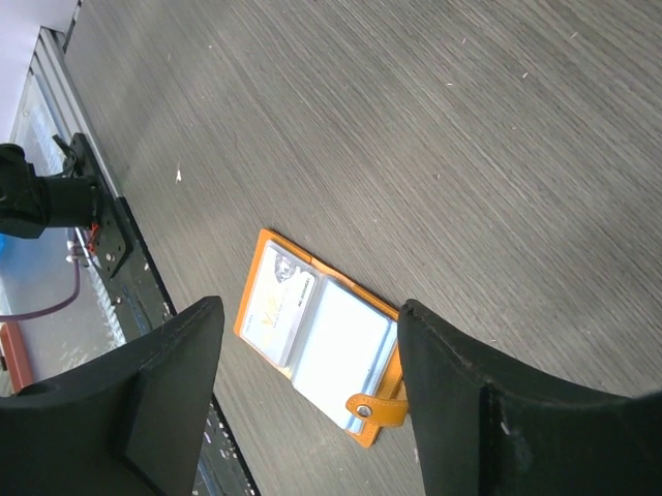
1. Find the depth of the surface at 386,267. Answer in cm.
about 30.3 cm
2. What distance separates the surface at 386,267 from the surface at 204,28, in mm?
about 289 mm
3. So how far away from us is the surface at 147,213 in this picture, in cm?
about 49.4 cm
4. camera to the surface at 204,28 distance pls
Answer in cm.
about 41.3 cm
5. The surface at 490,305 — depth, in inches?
about 10.2 in
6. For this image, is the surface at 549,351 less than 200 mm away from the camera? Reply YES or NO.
NO
